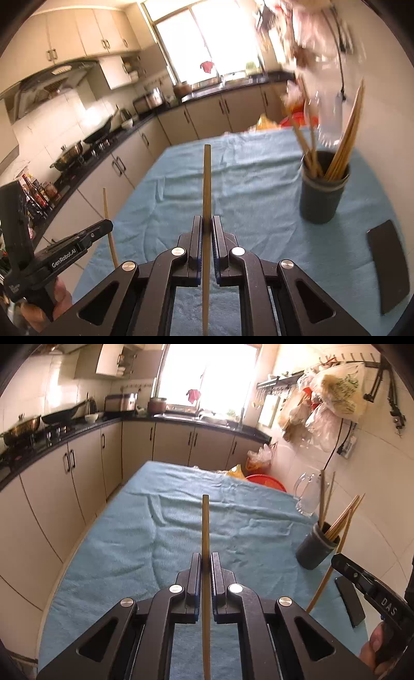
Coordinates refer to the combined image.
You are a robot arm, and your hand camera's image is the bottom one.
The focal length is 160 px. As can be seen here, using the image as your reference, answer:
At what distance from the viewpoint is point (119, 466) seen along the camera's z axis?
1450 mm

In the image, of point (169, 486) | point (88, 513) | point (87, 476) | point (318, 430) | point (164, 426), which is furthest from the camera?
point (164, 426)

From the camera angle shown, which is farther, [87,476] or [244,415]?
[244,415]

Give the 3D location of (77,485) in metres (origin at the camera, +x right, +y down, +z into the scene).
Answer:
(-0.890, -0.208, 0.827)

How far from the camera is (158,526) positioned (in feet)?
1.063

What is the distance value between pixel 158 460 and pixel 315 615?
1617 millimetres

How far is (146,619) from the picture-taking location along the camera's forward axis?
2.42 inches

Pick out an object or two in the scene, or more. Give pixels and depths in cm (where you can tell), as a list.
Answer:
- clear glass mug (308, 493)
- dark utensil cup (316, 549): 28.7 cm
- wooden chopstick (205, 524)
- blue cloth (128, 546): 26.8 cm

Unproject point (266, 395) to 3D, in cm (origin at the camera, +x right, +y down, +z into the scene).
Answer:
(67.6, -134.4, 129.7)

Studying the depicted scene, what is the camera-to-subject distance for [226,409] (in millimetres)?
1605

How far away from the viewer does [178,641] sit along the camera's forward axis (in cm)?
16.6

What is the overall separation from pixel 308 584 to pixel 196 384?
6.997 feet

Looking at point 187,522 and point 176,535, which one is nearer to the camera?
point 176,535

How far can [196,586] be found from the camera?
0.268 ft

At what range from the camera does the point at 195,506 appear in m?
0.403

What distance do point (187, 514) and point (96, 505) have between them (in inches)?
47.34

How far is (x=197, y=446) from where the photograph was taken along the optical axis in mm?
1384

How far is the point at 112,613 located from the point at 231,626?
0.207m
